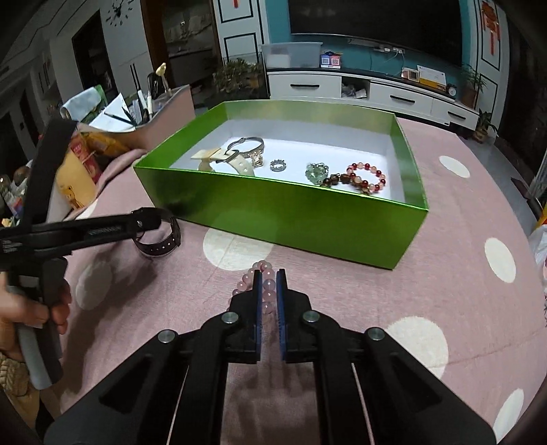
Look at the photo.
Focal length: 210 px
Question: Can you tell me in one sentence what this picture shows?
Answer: A black gripper reaches over a pink tablecloth with pale dots toward a beaded bracelet, with an open box of jewellery behind it and a living area in the background.

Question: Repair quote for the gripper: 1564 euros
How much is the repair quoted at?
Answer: The repair is quoted at 1564 euros.

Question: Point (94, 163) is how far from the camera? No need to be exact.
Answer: about 34 centimetres

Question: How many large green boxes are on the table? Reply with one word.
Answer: One

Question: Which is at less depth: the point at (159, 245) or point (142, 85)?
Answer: the point at (159, 245)

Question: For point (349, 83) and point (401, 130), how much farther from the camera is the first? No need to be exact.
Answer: about 120 centimetres

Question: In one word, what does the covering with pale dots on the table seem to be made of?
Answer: Fabric

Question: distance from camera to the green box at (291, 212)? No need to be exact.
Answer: about 15 centimetres

